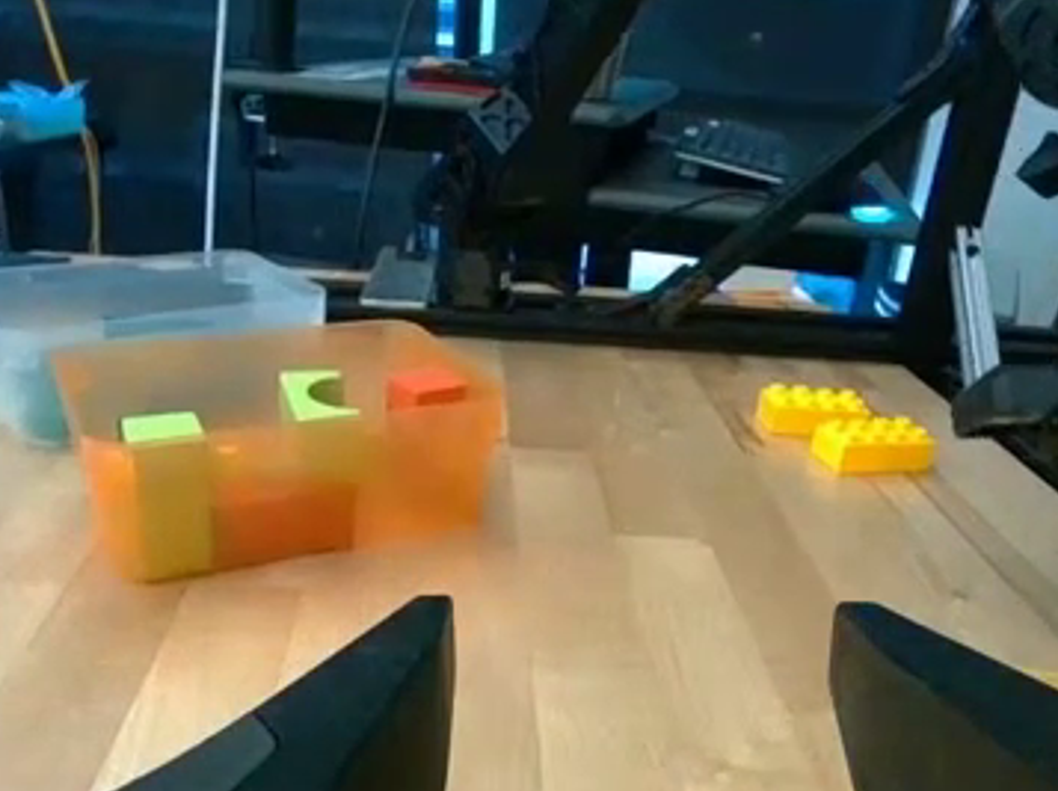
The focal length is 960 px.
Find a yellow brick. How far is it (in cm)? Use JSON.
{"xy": [792, 407], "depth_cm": 60.6}
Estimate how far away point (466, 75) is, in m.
1.095
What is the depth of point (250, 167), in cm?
115.7
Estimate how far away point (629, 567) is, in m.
0.447
